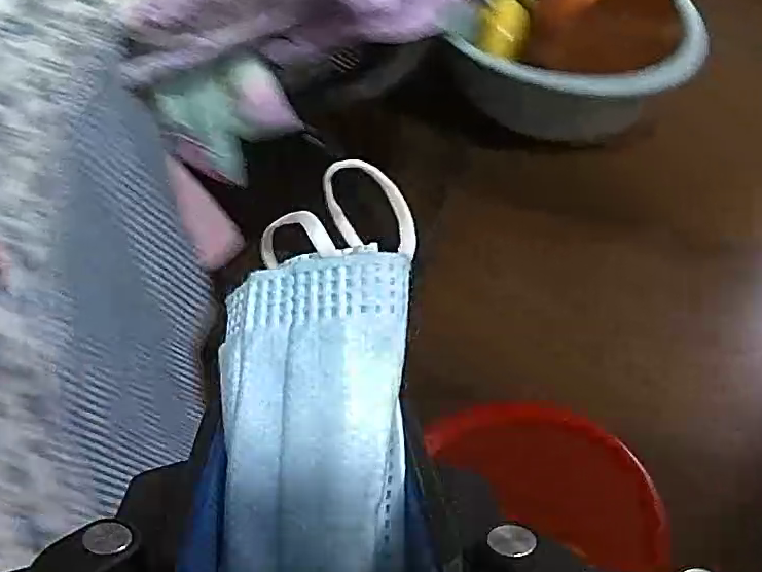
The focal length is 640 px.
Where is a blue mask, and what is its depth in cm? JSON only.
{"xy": [311, 361], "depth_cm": 9.9}
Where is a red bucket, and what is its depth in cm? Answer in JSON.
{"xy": [563, 477], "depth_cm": 45.5}
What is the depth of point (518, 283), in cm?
70.2
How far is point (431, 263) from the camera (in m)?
0.74
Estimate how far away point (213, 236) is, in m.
0.62
